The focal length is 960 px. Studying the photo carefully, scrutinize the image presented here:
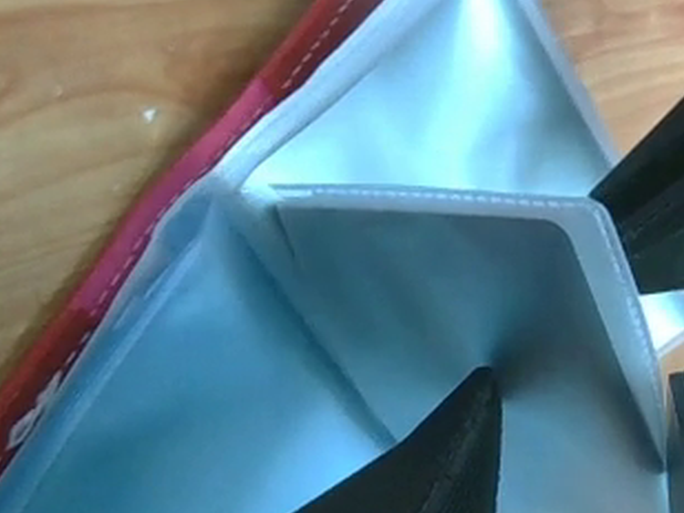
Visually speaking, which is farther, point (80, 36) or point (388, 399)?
point (388, 399)

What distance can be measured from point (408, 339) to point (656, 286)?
0.040 meters

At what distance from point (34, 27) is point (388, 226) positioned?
0.051 meters

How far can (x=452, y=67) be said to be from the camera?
0.600ft

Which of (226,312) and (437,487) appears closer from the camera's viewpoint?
(437,487)

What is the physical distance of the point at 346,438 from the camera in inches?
6.66

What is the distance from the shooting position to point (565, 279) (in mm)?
120

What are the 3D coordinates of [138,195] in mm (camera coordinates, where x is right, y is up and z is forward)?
(-27, 9, 146)

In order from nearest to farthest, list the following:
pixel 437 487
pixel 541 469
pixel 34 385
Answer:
pixel 437 487 → pixel 34 385 → pixel 541 469

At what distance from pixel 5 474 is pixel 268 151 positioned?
0.059 metres

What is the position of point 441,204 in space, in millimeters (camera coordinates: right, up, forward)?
(13, 7, 127)

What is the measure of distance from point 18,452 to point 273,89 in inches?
2.59

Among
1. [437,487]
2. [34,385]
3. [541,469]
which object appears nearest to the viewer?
[437,487]

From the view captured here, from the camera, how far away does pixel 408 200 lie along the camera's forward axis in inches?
5.16

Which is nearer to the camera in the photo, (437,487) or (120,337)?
(437,487)

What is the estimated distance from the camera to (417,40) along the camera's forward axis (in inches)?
7.01

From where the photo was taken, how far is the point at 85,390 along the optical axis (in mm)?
135

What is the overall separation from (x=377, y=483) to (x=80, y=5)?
7.9 centimetres

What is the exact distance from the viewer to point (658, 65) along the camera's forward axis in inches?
11.66

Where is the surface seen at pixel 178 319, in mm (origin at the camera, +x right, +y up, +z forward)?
(-22, -9, 145)

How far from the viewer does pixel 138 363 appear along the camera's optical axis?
0.141 metres

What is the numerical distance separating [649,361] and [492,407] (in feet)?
0.074

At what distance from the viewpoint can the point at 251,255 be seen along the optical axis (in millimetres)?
154
